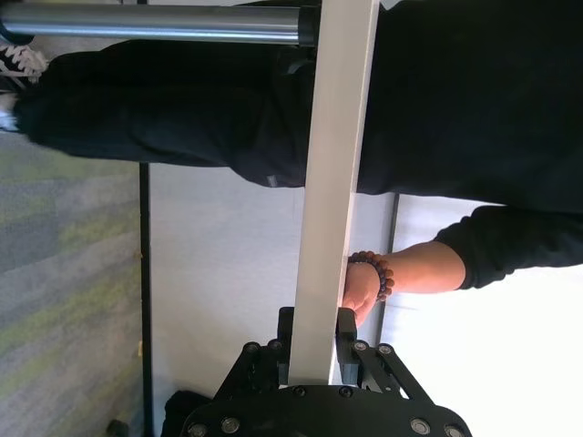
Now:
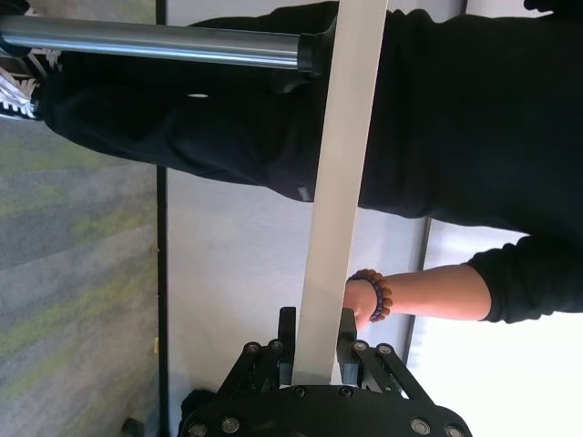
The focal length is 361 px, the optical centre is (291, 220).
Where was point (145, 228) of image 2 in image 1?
[129, 235]
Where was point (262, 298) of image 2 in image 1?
[242, 299]
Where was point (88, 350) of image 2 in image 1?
[74, 352]
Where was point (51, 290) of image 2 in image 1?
[38, 295]
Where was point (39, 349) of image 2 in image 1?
[27, 351]
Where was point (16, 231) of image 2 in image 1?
[6, 239]
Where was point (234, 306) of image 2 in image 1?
[215, 308]
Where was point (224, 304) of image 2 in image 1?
[206, 307]
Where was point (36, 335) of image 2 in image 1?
[24, 337]
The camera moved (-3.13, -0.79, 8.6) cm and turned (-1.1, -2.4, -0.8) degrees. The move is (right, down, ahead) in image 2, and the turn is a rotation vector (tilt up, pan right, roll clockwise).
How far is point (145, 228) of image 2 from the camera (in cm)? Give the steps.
Match in image 1: (129, 235)
Lens distortion: small
Corrected for the turn = (129, 235) rotated by (1.1, 2.4, 0.8) degrees = (147, 226)
Disparity in x = 147 - 145 = 2 px, too small to triangulate
Estimated depth ~ 134.6 cm
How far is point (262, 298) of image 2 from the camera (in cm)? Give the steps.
Match in image 1: (242, 299)
Lens distortion: small
Corrected for the turn = (242, 299) rotated by (1.1, 2.4, 0.8) degrees = (256, 291)
Disparity in y = 291 - 298 = -7 px, too small to triangulate
Estimated depth ~ 137.1 cm
